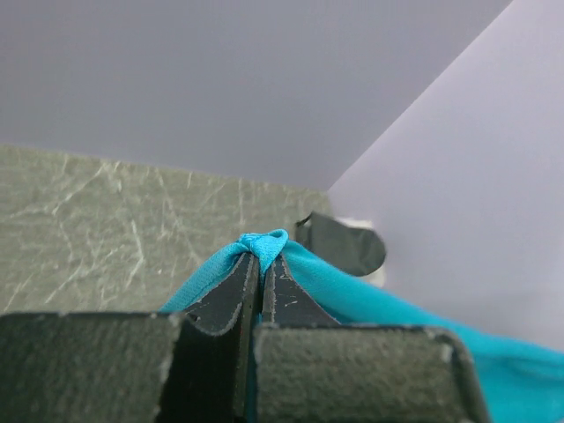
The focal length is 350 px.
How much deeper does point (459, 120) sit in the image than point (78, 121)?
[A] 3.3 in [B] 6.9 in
B
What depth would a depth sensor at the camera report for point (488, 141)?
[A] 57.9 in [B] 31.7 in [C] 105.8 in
B
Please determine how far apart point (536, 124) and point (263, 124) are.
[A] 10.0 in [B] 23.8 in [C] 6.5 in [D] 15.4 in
B
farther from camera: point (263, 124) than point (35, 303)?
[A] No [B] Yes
B
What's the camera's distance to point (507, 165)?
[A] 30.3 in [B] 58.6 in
A
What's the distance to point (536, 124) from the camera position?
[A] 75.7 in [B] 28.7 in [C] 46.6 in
B
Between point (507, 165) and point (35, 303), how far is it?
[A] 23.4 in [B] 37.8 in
B
